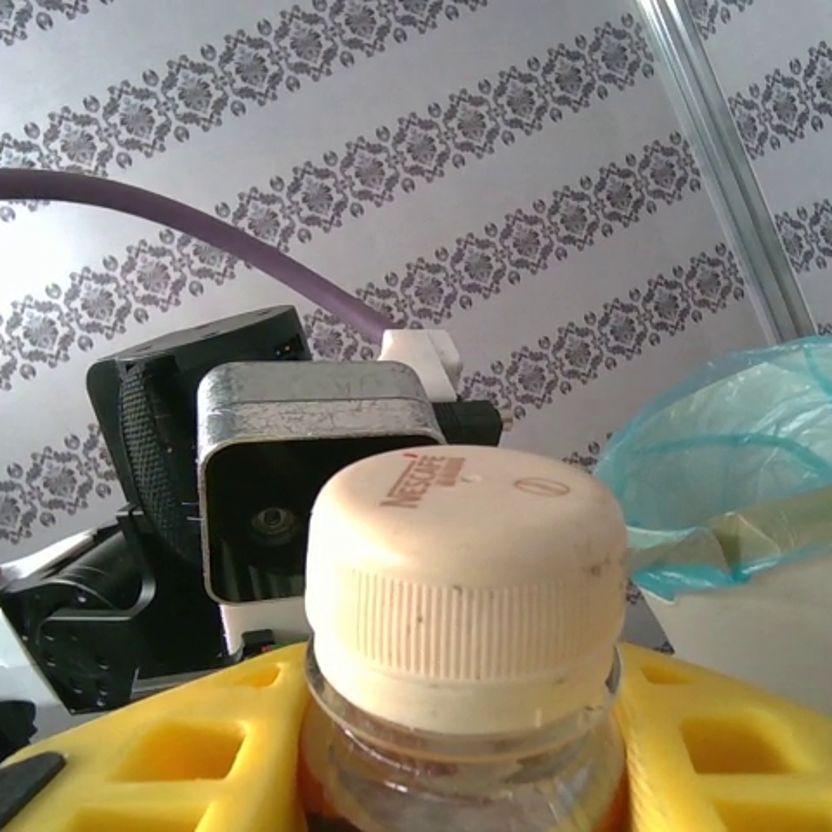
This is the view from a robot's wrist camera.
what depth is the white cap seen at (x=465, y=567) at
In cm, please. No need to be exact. about 6 cm
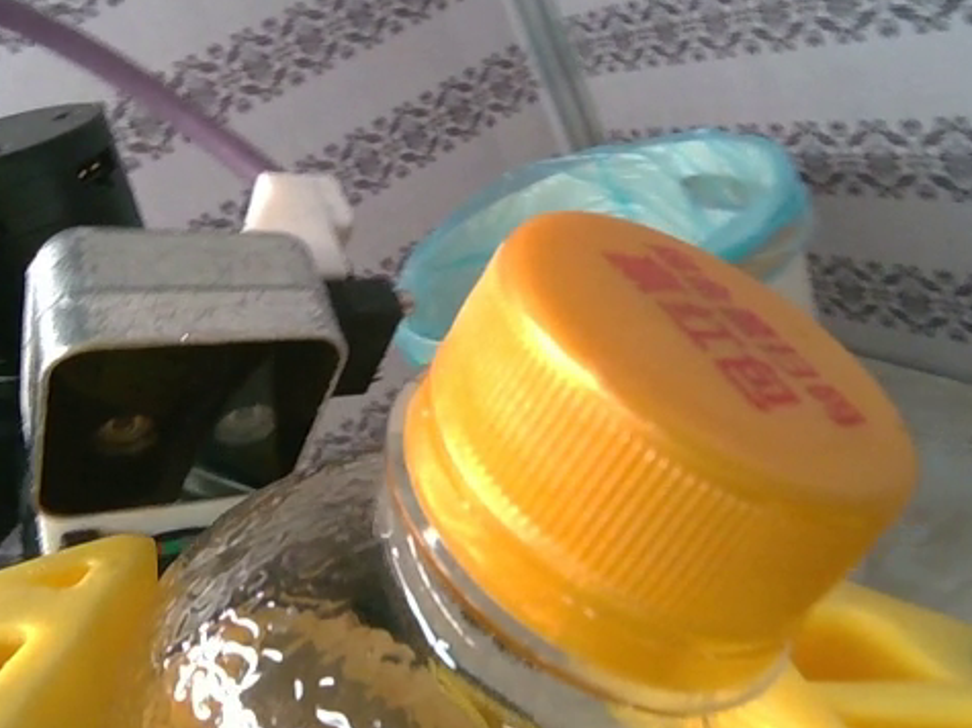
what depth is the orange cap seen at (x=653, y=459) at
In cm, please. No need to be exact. about 5 cm
